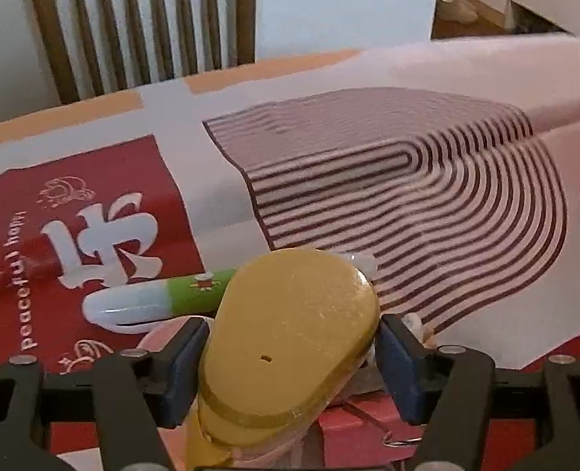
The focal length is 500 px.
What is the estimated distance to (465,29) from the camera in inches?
93.61

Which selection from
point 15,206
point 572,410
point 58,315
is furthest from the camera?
point 15,206

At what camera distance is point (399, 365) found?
11.8 centimetres

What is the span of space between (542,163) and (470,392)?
0.285 metres

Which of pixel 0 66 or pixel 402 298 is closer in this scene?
pixel 402 298

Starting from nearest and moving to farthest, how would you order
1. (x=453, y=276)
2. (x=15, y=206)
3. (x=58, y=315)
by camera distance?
(x=58, y=315) → (x=453, y=276) → (x=15, y=206)

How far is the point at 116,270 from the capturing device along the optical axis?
0.251 meters

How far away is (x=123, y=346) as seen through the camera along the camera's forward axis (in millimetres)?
219

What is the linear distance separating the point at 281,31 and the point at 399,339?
1.087 metres

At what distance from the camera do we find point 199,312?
226 mm

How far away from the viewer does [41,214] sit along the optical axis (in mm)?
266

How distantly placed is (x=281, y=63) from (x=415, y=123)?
0.462ft

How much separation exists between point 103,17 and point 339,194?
80.1 centimetres

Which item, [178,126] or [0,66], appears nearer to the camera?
[178,126]

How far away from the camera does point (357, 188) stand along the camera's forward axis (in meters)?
0.292

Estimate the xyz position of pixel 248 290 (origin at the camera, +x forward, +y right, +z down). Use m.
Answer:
(0.152, -0.013, 0.017)

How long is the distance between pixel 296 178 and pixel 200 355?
0.166 m

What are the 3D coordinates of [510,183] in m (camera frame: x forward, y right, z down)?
(0.303, 0.143, -0.032)

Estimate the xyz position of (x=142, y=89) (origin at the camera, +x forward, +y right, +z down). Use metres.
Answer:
(0.384, -0.120, -0.118)

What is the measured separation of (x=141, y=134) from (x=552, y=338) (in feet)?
0.954

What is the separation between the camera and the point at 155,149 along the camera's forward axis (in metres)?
0.326

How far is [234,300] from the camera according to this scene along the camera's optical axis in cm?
14.9
